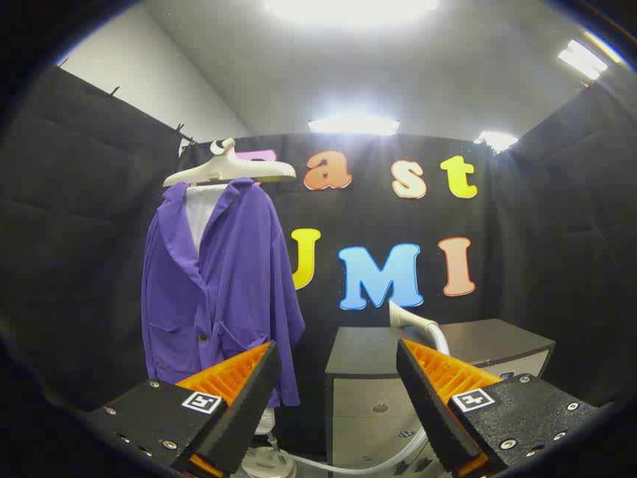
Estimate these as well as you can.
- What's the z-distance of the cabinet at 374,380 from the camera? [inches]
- Roughly 14.4 in.
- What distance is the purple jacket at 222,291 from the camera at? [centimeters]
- Roughly 45.9 cm.
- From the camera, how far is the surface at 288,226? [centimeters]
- Roughly 107.3 cm.
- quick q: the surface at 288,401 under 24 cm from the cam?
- No.
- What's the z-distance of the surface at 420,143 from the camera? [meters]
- Roughly 1.134 m.
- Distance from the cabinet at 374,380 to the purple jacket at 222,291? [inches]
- Roughly 14.0 in.
